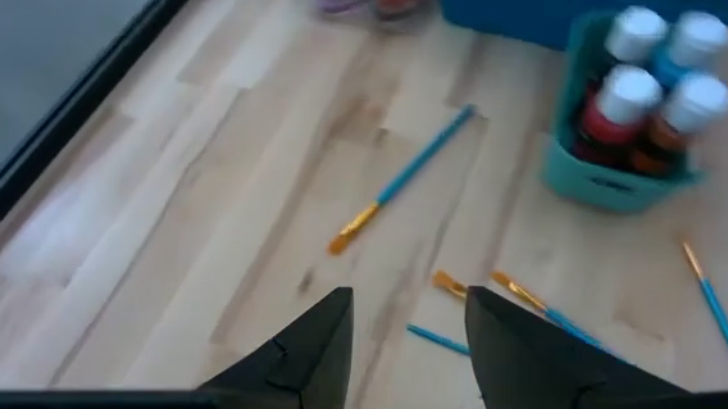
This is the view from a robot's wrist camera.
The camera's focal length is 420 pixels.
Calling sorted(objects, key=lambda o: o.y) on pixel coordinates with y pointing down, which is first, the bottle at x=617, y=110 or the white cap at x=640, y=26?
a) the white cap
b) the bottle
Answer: a
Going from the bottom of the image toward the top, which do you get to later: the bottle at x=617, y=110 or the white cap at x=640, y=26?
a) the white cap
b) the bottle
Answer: a
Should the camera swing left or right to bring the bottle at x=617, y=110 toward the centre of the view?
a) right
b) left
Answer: a
